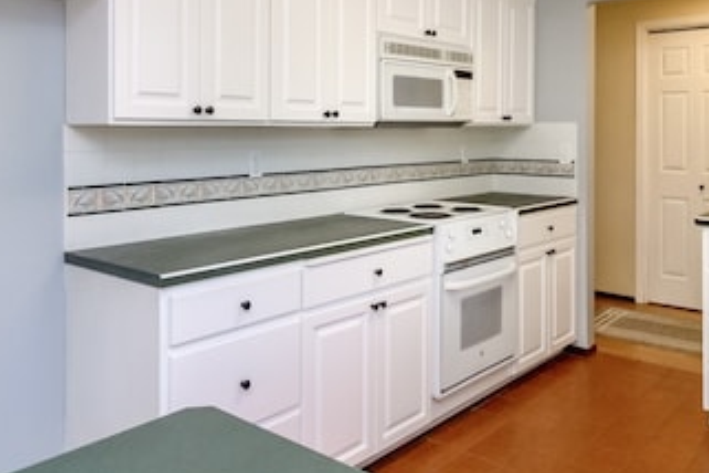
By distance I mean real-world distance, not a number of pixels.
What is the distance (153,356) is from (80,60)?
40.5 inches

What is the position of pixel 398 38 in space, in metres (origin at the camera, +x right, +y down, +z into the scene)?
(0.22, -0.95, 3.20)

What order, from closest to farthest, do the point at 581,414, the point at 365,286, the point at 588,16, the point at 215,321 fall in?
the point at 215,321
the point at 365,286
the point at 581,414
the point at 588,16

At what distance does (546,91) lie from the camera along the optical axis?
4.11 m

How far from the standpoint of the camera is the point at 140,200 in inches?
105

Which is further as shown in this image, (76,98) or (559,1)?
(559,1)

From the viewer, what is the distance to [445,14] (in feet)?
11.3

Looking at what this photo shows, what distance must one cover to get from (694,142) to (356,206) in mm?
2807

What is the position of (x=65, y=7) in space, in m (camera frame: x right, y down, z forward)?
(-0.99, -0.80, 2.43)

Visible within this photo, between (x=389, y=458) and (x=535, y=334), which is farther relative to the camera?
(x=535, y=334)

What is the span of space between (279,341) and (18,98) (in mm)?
1182

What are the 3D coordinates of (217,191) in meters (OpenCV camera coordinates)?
(-0.55, -0.20, 2.90)

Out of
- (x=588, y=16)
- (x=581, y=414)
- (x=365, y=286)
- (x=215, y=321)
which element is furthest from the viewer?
(x=588, y=16)

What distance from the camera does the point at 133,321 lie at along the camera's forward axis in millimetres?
2244

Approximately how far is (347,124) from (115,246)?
3.51 ft

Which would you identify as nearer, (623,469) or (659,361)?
(623,469)

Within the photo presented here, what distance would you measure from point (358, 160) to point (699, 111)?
2.80 m

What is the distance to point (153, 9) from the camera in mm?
2326

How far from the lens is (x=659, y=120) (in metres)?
4.91

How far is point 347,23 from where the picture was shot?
9.73ft

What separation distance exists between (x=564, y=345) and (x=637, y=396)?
64cm

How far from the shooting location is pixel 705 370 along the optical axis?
3.06 meters

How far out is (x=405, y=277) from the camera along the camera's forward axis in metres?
2.92
